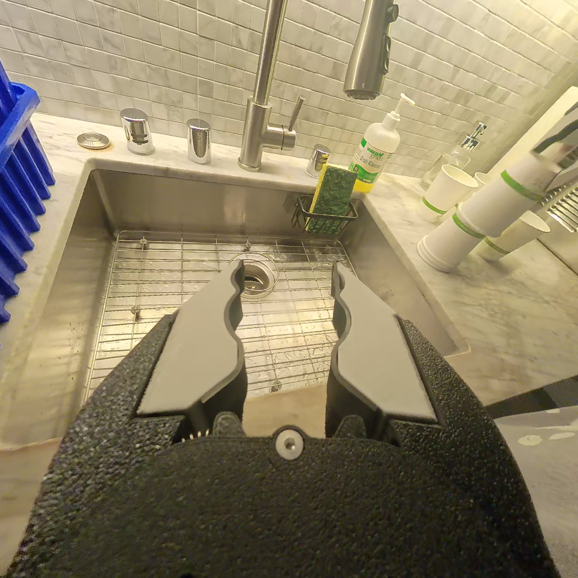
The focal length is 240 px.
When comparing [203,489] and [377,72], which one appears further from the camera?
[377,72]

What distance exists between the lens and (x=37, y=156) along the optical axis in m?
0.31

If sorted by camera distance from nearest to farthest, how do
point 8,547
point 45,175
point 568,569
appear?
point 568,569
point 8,547
point 45,175

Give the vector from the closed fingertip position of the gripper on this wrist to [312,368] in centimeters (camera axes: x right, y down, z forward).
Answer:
(4.6, 17.3, 32.9)

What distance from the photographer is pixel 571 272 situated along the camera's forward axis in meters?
0.69

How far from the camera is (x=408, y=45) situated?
1.599 ft

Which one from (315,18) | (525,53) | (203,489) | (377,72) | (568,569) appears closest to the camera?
(203,489)

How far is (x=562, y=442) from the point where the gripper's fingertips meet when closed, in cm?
26.0

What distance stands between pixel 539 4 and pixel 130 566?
0.92 metres

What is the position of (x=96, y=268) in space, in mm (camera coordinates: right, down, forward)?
(-337, -37, 424)

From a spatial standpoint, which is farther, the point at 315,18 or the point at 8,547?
the point at 315,18

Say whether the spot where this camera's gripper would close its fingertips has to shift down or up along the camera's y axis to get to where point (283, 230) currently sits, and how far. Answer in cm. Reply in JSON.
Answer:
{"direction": "up", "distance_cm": 14.4}

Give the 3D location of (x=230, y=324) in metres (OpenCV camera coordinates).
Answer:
(-0.023, 0.014, 0.096)

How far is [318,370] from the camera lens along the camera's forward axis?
483 mm

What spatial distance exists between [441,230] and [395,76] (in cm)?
35.7

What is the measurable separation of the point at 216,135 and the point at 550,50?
2.596 feet

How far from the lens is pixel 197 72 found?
1.453 ft

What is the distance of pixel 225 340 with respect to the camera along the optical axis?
0.08 metres

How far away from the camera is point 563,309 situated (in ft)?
1.81

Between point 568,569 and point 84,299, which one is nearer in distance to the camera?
point 568,569

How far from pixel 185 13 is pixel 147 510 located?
0.60m

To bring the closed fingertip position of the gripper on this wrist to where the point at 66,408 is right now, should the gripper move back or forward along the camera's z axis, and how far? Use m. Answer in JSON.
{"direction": "forward", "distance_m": 0.158}

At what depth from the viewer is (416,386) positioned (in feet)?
0.22

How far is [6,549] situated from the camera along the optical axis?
0.16 m

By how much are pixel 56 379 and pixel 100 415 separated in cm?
33.6

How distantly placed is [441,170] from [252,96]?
433 mm

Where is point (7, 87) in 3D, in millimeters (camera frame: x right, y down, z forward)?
(-302, -216, 259)
